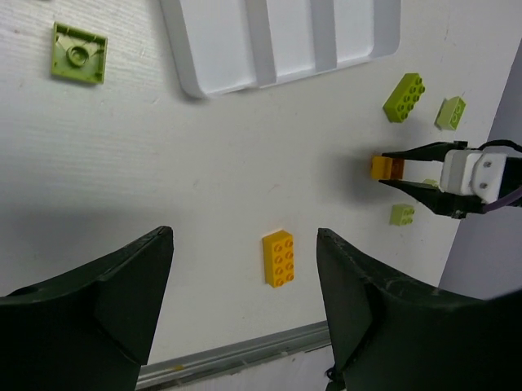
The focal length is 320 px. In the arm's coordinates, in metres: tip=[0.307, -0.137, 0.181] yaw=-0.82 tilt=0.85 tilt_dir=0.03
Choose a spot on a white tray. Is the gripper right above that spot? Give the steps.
White tray: at (232, 45)
Going straight down, the gripper lands at: (135, 174)
Error right in the image: about 0.096 m
Error up in the image: about 0.112 m
Image right, in the arm's axes = (cos(yaw), sin(yaw)) = (cos(-0.82), sin(-0.82)) = (0.682, -0.731)
Image up, in the arm's axes = (-sin(yaw), cos(yaw)) = (0.731, 0.682)
Move = error right * image right + error up * image up = 0.096 * (0.682, -0.731) + 0.112 * (0.731, 0.682) = (0.147, 0.006) m
Goal = tip + move = (0.307, -0.137) + (0.147, 0.006) = (0.454, -0.131) m
Distance to move = sqrt(0.147^2 + 0.006^2) = 0.147 m
Lined up (within 0.02 m)? 0.147 >= 0.02, so no
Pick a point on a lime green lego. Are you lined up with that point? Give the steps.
Lime green lego: at (78, 49)
Going straight down, the gripper lands at: (135, 174)
Error right in the image: about -0.034 m
Error up in the image: about 0.095 m
Image right, in the arm's axes = (cos(yaw), sin(yaw)) = (cos(-0.82), sin(-0.82)) = (0.682, -0.731)
Image up, in the arm's axes = (-sin(yaw), cos(yaw)) = (0.731, 0.682)
Move = error right * image right + error up * image up = -0.034 * (0.682, -0.731) + 0.095 * (0.731, 0.682) = (0.046, 0.090) m
Goal = tip + move = (0.307, -0.137) + (0.046, 0.090) = (0.353, -0.047) m
Distance to move = sqrt(0.046^2 + 0.090^2) = 0.101 m
Lined up (within 0.02 m)? 0.101 >= 0.02, so no
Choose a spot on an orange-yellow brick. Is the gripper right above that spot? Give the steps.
Orange-yellow brick: at (278, 244)
Going straight down, the gripper lands at: (135, 174)
Error right in the image: about 0.148 m
Error up in the image: about -0.098 m
Image right, in the arm's axes = (cos(yaw), sin(yaw)) = (cos(-0.82), sin(-0.82)) = (0.682, -0.731)
Image up, in the arm's axes = (-sin(yaw), cos(yaw)) = (0.731, 0.682)
Move = error right * image right + error up * image up = 0.148 * (0.682, -0.731) + (-0.098) * (0.731, 0.682) = (0.029, -0.175) m
Goal = tip + move = (0.307, -0.137) + (0.029, -0.175) = (0.336, -0.312) m
Distance to move = sqrt(0.029^2 + (-0.175)^2) = 0.177 m
Lined up (within 0.02 m)? 0.177 >= 0.02, so no
